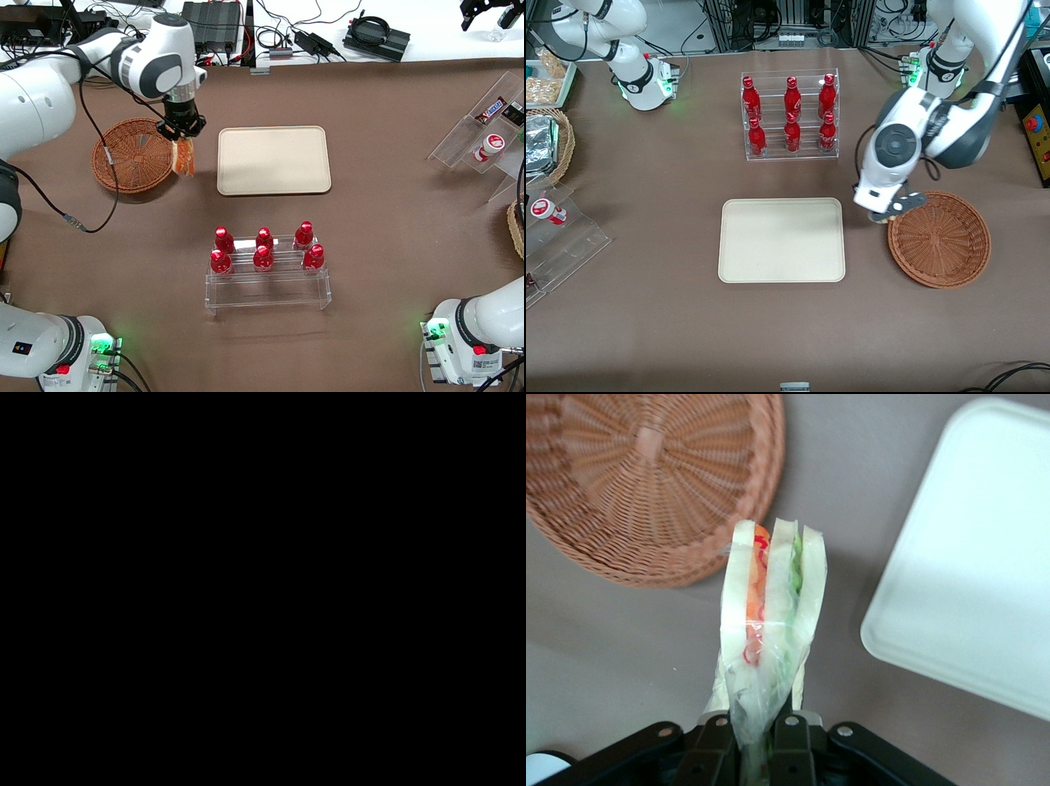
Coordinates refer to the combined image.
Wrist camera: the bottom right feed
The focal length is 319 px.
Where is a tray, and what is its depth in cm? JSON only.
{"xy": [968, 566], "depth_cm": 31.7}
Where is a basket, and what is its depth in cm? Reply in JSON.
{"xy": [648, 484], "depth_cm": 34.1}
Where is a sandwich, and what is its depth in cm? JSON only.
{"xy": [772, 614], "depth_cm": 14.5}
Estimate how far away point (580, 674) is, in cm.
46.3
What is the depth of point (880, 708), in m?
0.39
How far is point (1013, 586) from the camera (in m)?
0.32
